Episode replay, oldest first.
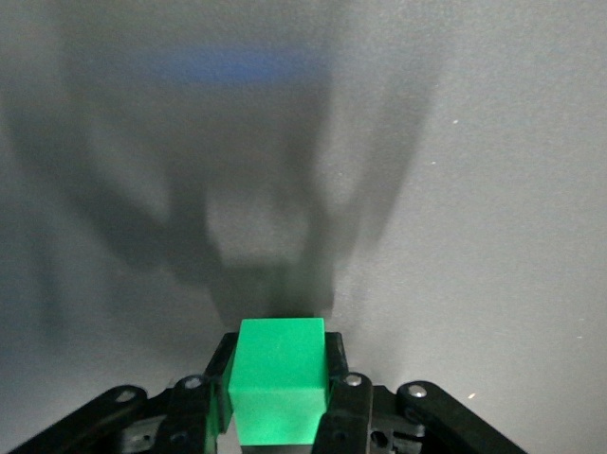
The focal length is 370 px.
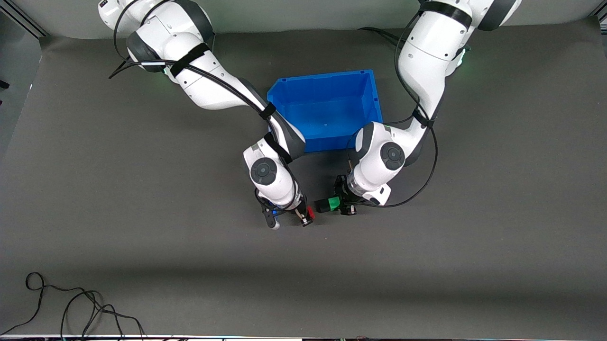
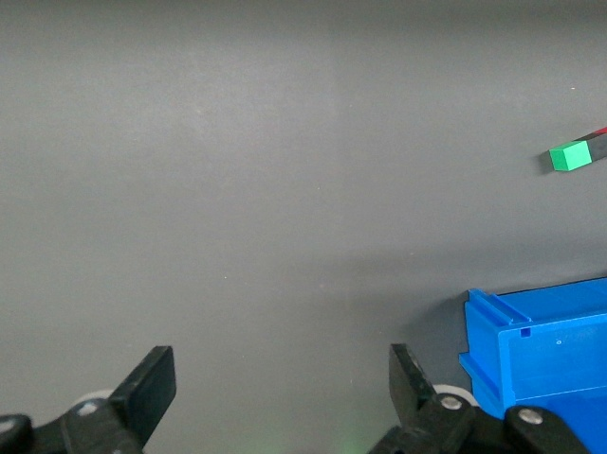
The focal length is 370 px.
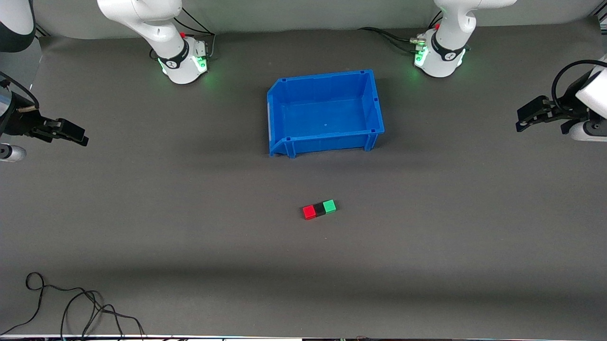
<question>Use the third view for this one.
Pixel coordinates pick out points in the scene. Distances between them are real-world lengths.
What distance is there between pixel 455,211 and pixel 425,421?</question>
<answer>545 mm.</answer>
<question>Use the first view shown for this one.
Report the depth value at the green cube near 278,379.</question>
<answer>132 mm.</answer>
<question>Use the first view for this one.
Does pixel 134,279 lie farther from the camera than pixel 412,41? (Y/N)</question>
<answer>Y.</answer>
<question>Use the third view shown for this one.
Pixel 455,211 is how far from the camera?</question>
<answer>594 mm.</answer>
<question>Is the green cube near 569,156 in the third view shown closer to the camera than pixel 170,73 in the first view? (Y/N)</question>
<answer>N.</answer>
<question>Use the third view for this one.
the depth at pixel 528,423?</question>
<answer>93 mm.</answer>
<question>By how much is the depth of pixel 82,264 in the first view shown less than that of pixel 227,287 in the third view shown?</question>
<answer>463 mm.</answer>
